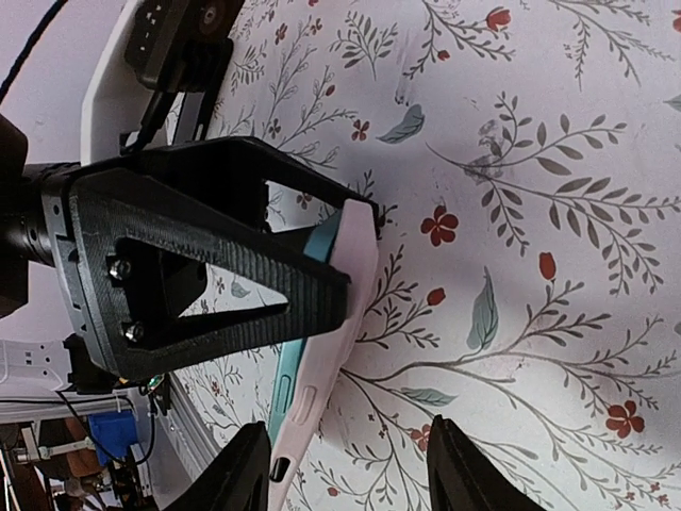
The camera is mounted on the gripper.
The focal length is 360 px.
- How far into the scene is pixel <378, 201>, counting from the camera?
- 6.7 in
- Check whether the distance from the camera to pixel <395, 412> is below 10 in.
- yep
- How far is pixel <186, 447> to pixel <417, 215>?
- 17.1 in
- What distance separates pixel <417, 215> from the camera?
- 6.1 in
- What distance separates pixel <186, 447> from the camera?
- 15.7 in
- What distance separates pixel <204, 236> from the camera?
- 3.4 in
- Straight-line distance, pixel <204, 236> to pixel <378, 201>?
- 4.0 in
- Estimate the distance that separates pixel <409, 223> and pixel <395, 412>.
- 3.5 in
